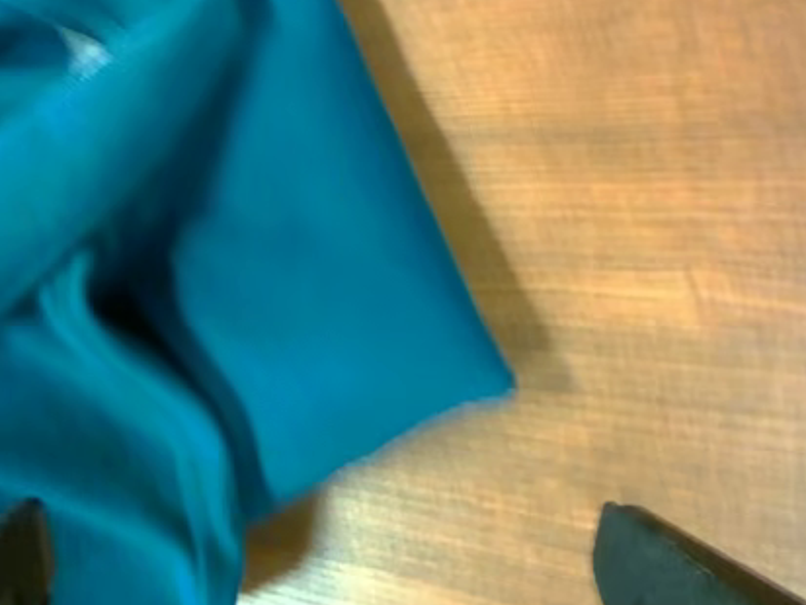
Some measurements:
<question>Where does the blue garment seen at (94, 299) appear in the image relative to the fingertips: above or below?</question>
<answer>above</answer>
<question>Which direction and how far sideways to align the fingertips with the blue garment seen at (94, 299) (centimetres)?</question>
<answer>left by 8.1 cm</answer>
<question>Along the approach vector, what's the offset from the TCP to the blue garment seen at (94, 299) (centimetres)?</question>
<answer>11.8 cm</answer>
